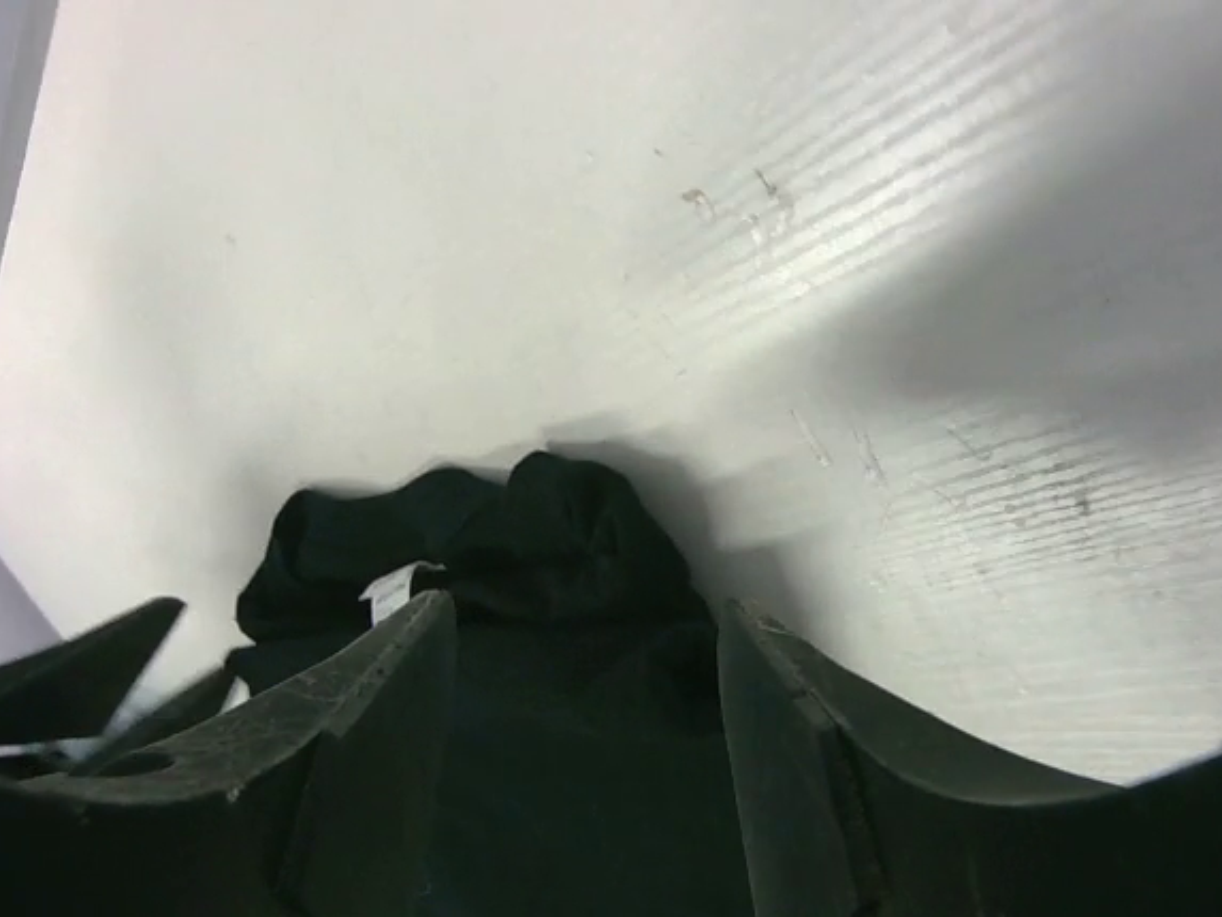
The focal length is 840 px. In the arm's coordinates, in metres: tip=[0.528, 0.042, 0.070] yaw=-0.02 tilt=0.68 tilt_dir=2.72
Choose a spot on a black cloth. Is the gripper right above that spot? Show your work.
Black cloth: at (585, 894)
Where the gripper would land: (746, 469)
Gap right in the image ≈ -0.026 m
Gap up in the image ≈ -0.166 m
Image right, in the arm's axes = (cos(yaw), sin(yaw)) = (cos(-0.02), sin(-0.02)) = (1.000, -0.020)
Image up, in the arm's axes = (-sin(yaw), cos(yaw)) = (0.020, 1.000)
Move = gap right × image right + gap up × image up = -0.026 × (1.000, -0.020) + (-0.166) × (0.020, 1.000) = (-0.029, -0.165) m
Goal = tip + move = (0.528, 0.042) + (-0.029, -0.165) = (0.499, -0.123) m
Distance to move = √((-0.029)² + (-0.165)²) = 0.168 m
Lined up (within 0.02 m)? 0.168 ≥ 0.02, so no
